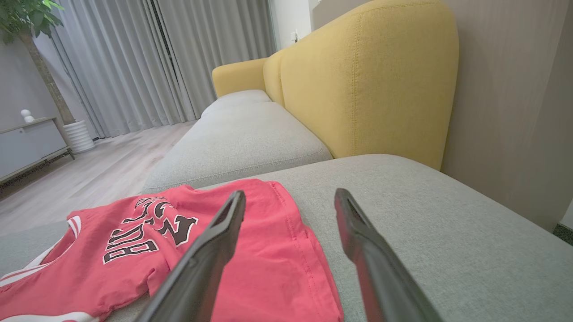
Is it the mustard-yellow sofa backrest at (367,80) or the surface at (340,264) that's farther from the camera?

The mustard-yellow sofa backrest at (367,80)

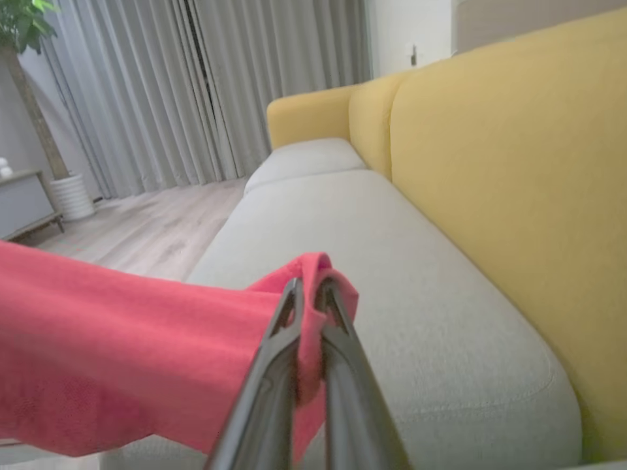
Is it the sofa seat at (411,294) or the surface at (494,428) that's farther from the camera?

The sofa seat at (411,294)

